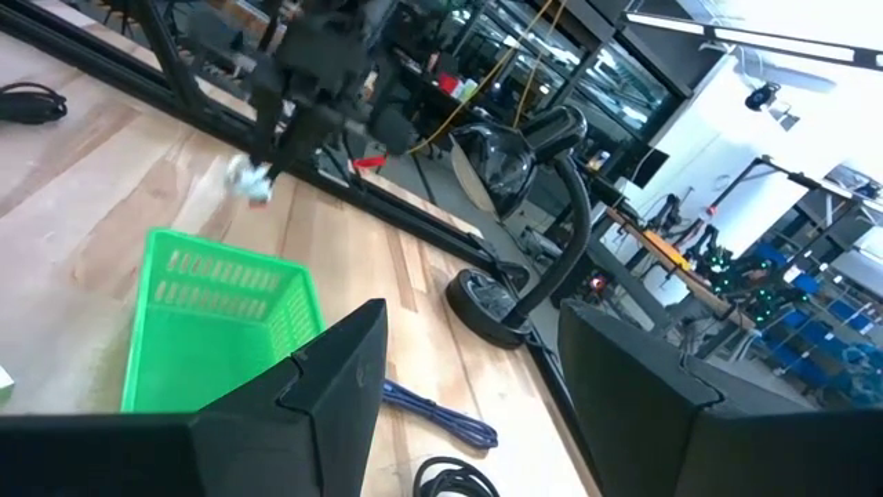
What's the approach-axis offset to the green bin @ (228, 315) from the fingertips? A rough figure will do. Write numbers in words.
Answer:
twenty centimetres
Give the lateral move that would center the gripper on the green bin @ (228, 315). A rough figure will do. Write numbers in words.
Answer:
seventeen centimetres to the left
